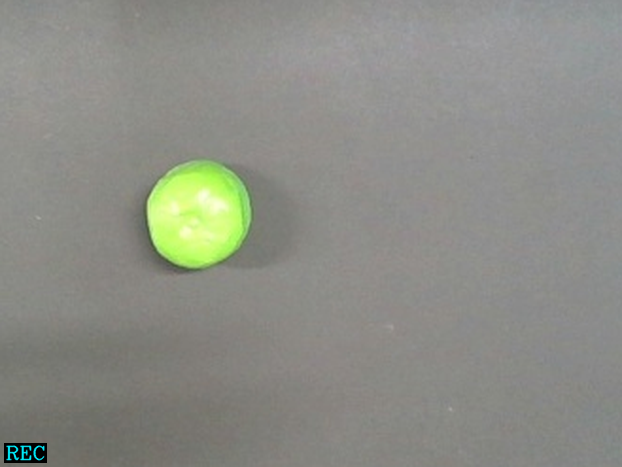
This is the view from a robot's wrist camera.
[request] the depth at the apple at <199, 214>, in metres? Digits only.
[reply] 0.494
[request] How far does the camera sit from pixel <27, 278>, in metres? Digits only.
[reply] 0.564
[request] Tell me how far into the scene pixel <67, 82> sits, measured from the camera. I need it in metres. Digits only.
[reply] 0.546
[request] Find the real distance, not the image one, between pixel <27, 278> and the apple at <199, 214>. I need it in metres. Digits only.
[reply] 0.173
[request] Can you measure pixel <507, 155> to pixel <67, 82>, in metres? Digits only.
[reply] 0.341
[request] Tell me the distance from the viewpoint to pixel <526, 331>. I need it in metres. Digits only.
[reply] 0.600
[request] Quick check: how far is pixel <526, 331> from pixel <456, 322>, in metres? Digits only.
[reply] 0.057
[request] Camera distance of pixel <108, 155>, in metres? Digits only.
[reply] 0.555
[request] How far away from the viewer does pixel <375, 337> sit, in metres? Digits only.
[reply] 0.591
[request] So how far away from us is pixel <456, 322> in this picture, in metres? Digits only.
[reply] 0.594
